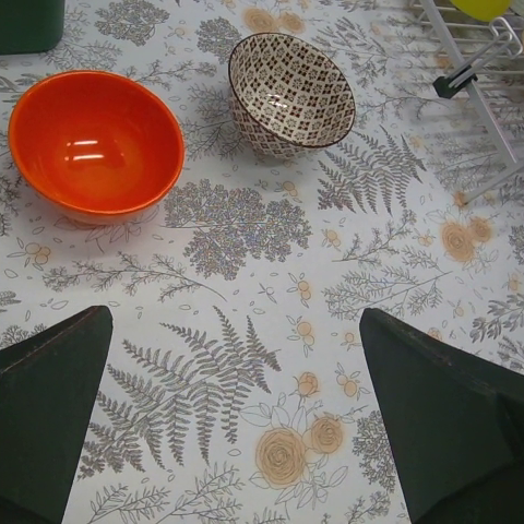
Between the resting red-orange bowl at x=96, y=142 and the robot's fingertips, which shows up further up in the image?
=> the resting red-orange bowl at x=96, y=142
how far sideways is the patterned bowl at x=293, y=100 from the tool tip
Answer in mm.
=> 51 mm right
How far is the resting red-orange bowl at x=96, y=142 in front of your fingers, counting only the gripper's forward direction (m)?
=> 0.191 m
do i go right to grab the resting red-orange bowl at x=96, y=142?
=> nope
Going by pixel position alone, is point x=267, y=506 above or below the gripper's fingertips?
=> below
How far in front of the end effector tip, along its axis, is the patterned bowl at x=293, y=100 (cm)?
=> 30.0 cm
